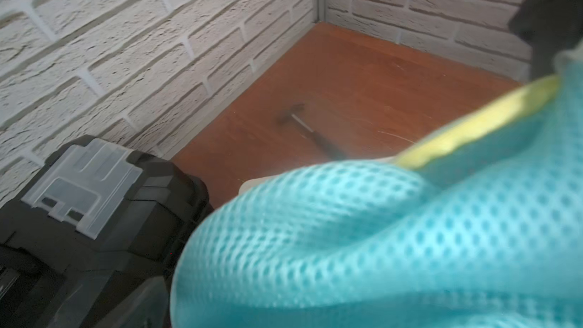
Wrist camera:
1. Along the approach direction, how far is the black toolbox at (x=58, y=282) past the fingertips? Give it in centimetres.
9.6
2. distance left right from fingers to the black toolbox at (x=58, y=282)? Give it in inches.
left by 8.7
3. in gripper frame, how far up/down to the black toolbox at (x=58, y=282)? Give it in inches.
down by 5.3
